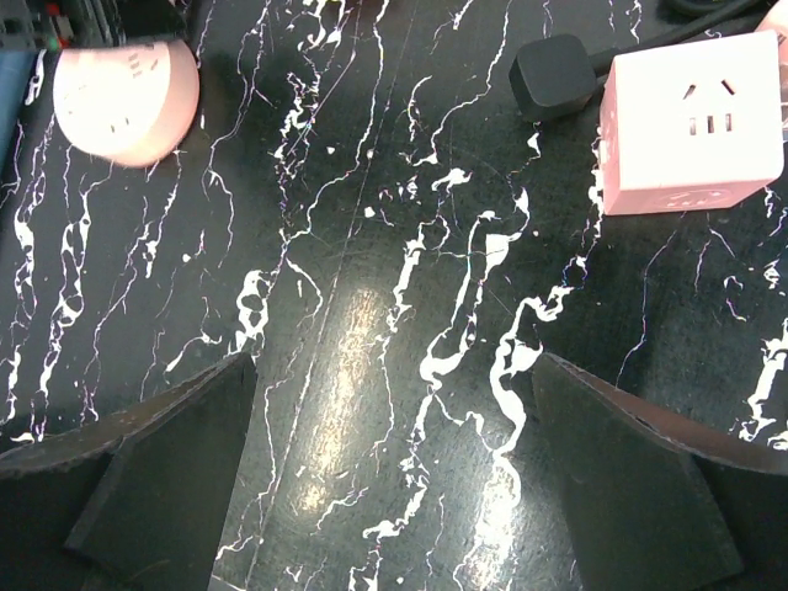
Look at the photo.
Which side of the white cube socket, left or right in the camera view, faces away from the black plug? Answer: right
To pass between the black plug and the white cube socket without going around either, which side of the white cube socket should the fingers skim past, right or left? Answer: left
